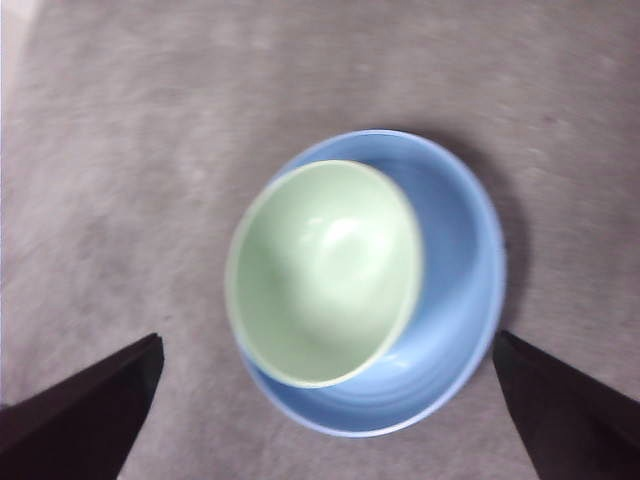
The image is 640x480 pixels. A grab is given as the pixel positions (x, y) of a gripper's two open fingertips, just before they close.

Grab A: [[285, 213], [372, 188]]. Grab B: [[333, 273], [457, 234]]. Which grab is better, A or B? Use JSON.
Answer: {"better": "B", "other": "too_narrow"}

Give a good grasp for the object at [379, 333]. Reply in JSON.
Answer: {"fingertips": [[341, 281], [371, 164]]}

